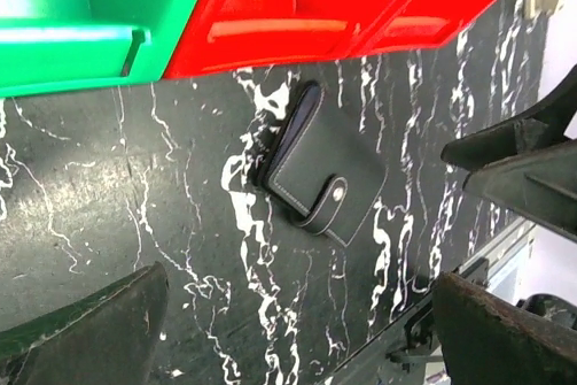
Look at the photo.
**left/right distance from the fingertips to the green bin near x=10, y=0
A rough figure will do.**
Left 11 cm.

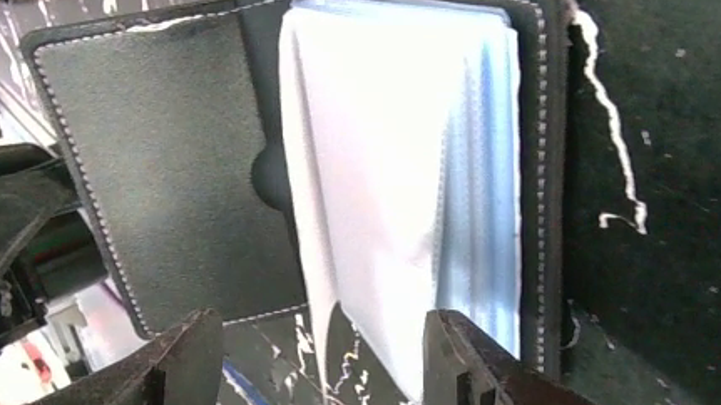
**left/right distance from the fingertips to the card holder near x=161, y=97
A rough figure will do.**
Left 4 cm.

